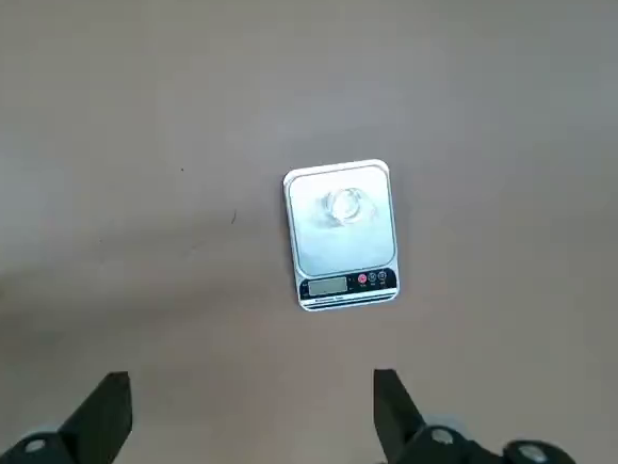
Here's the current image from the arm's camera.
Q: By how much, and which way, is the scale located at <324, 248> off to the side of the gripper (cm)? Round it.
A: 7 right
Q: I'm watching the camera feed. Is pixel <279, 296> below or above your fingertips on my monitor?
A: above
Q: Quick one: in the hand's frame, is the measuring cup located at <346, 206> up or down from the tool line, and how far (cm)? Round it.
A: 4 up
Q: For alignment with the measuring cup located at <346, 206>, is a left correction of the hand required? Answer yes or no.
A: no
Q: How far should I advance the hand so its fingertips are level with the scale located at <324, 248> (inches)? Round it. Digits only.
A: 16
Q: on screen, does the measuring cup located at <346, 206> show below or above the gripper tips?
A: above
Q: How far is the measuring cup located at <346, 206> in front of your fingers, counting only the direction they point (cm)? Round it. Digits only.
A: 41
